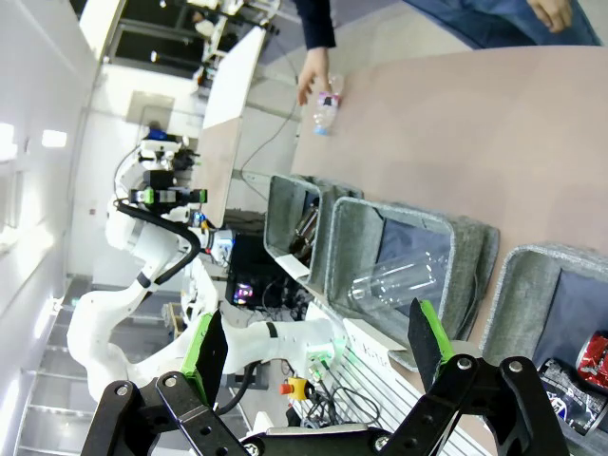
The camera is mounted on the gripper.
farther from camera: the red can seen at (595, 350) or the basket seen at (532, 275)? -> The basket, I'd say.
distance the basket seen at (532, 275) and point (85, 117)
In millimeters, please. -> It's about 5113 mm.
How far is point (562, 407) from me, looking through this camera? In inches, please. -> About 11 in.
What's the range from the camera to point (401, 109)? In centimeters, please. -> I'd say 67 cm.
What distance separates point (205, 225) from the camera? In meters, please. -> About 1.96 m.
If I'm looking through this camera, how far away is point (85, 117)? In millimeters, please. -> Somewhere near 3915 mm.
